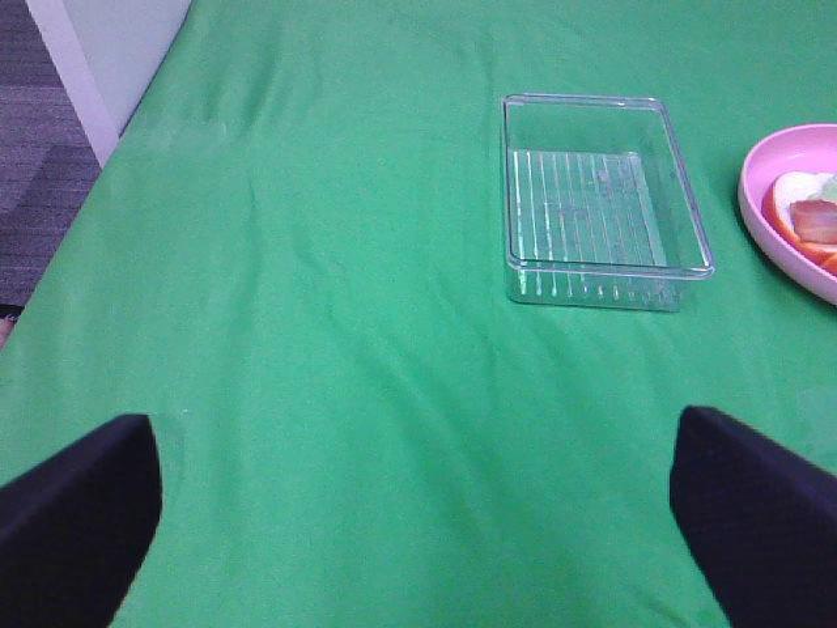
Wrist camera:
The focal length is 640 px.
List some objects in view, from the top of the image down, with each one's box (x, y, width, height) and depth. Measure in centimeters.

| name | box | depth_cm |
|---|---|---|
| wire dish rack | [504, 96, 209, 215] | 52.2 |
| pink bowl | [738, 123, 99, 182] | 55.2 |
| red and white food | [762, 171, 75, 105] | 49.0 |

